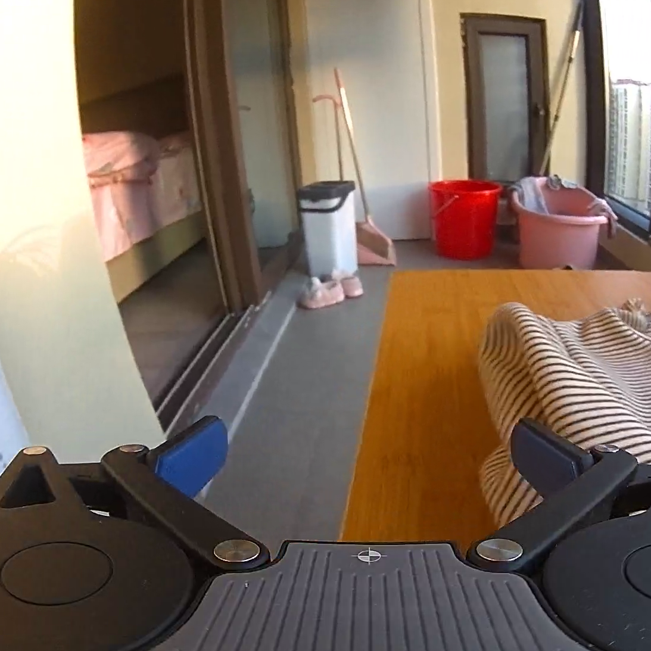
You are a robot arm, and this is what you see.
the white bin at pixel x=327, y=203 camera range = 1.65 meters.
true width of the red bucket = 0.28 meters.
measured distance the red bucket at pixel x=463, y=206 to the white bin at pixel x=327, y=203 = 0.60 meters.
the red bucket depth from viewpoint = 1.85 meters.
